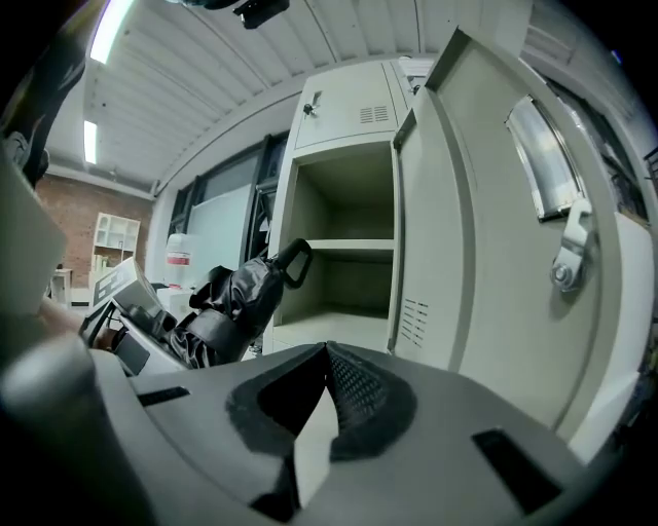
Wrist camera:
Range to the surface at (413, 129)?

~19.7 cm

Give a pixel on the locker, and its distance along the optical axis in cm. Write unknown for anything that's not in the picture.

(343, 267), 67.5 cm

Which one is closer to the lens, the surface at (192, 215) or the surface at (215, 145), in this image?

the surface at (215, 145)

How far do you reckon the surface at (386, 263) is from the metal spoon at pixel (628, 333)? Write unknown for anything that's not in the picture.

unknown

